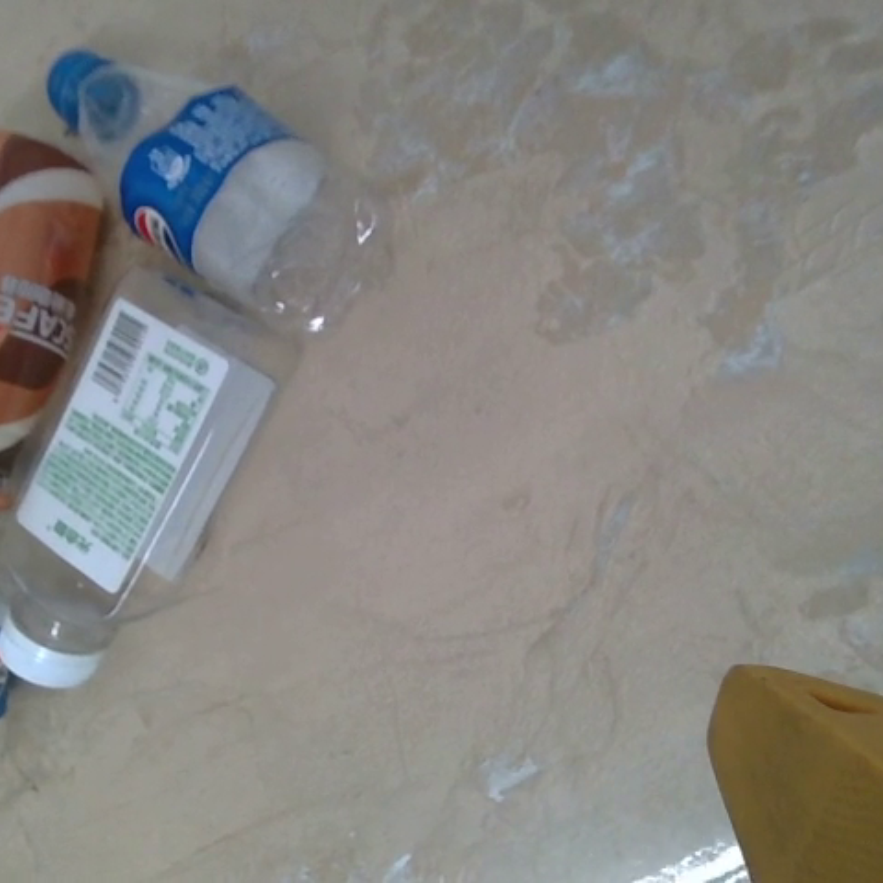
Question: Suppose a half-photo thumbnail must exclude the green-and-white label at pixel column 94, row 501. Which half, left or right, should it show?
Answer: right

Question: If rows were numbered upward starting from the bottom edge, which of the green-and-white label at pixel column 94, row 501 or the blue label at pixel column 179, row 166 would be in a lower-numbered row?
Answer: the green-and-white label

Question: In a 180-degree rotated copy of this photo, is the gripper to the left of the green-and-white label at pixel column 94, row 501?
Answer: yes

